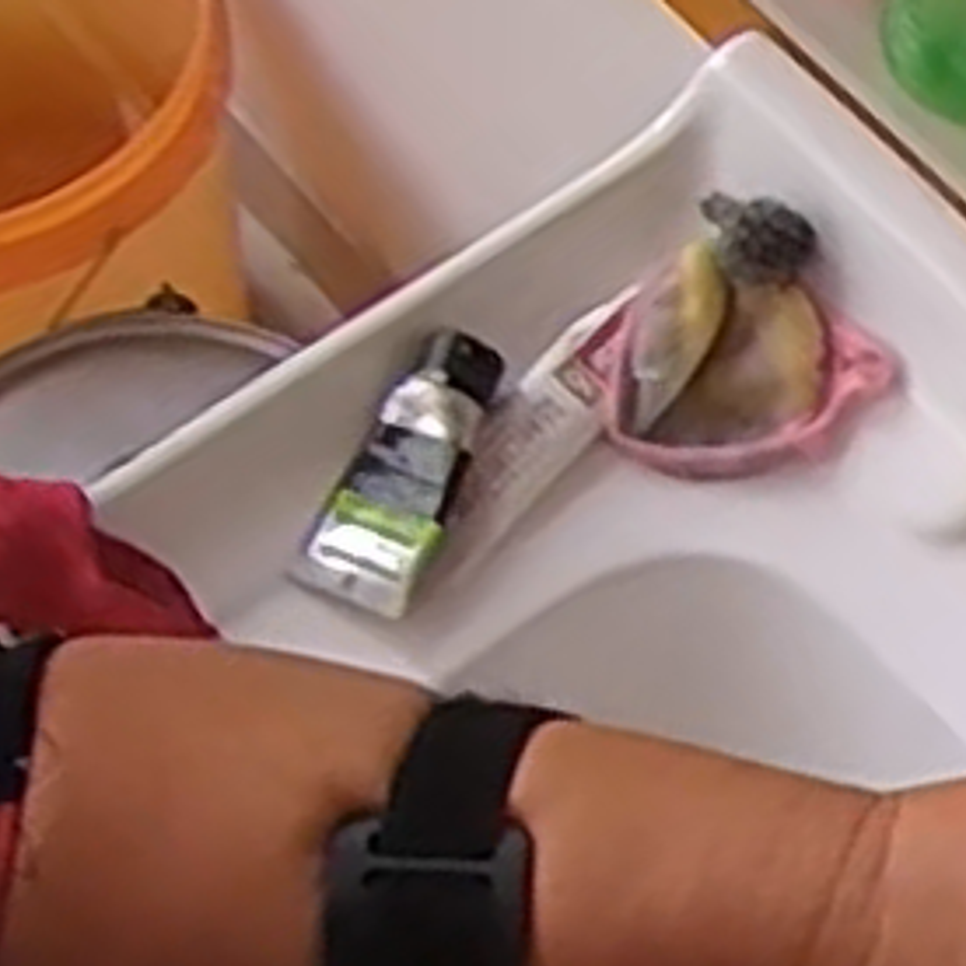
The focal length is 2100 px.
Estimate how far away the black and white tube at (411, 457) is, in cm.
81.5
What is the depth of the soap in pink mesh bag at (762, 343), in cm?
84.1
